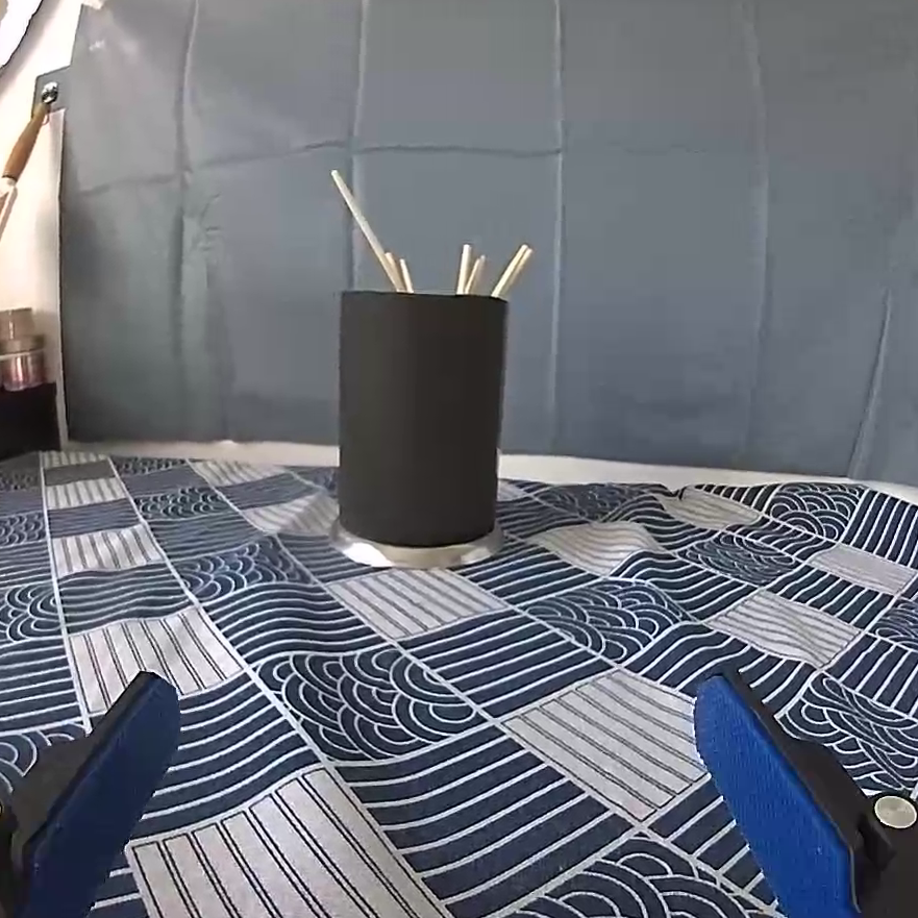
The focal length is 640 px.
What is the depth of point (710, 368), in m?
0.585
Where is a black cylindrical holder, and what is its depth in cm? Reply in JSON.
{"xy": [421, 361], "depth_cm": 35.2}
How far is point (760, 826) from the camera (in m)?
0.080
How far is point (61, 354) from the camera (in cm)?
68.6
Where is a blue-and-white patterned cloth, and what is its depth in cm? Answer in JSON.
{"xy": [439, 888], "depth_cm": 16.0}
